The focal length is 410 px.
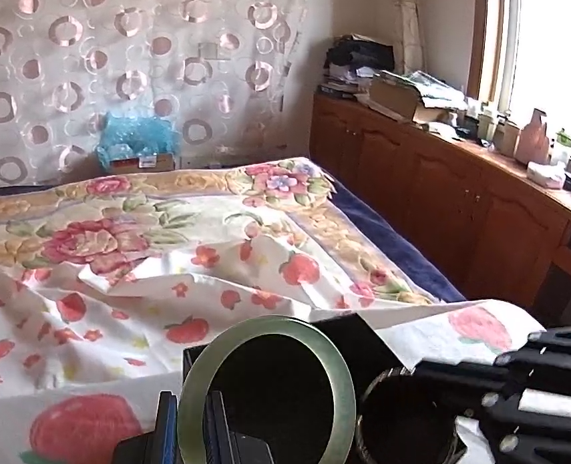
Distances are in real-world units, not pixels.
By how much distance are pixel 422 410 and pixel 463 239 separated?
57.10 inches

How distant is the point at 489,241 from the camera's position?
138.7 centimetres

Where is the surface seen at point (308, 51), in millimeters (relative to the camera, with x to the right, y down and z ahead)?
(164, -978, 2080)

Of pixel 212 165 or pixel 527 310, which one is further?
pixel 212 165

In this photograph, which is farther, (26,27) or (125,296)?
(26,27)

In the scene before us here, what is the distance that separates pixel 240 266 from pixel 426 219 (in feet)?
3.460

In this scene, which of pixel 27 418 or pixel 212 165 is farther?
pixel 212 165

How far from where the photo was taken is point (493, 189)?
52.97 inches

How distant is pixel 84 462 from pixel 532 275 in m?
1.421

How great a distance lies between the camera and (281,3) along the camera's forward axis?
73.67 inches

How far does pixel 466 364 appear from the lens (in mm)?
187

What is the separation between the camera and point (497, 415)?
0.148 m

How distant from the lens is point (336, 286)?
75.6 centimetres

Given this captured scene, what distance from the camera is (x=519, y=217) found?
125.6cm

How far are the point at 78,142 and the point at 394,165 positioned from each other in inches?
57.08

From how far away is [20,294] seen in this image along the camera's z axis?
2.196 ft

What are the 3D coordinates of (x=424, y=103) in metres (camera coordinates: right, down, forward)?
(0.590, -0.537, 1.585)
